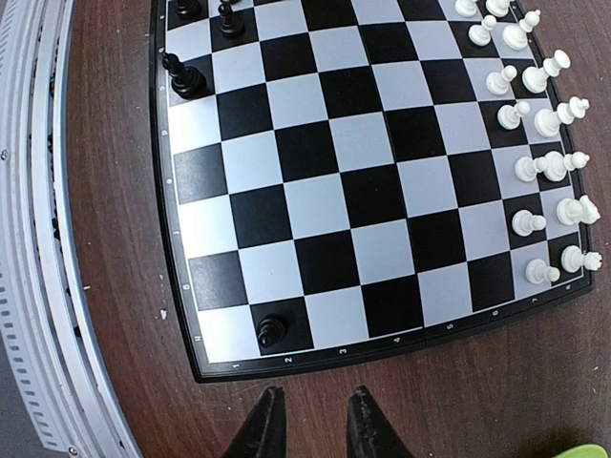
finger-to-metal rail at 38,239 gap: 25.1 cm
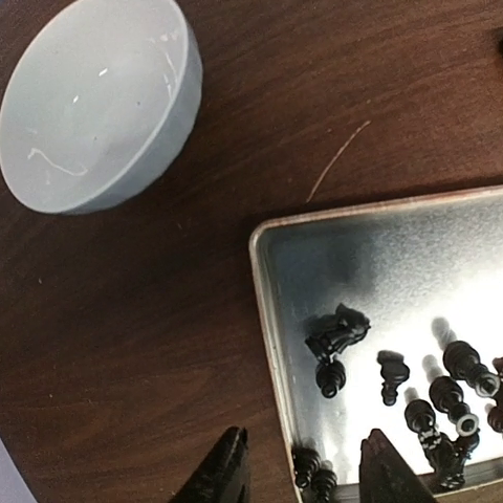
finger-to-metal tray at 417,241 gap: 11.8 cm
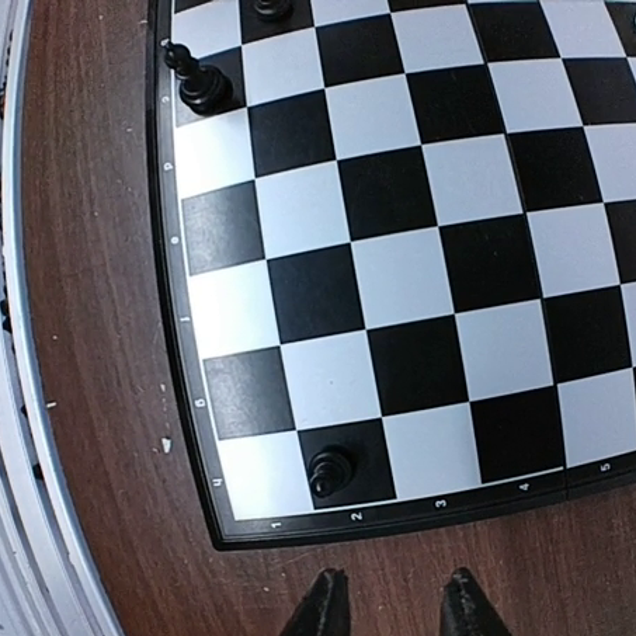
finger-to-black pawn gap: 7.3 cm
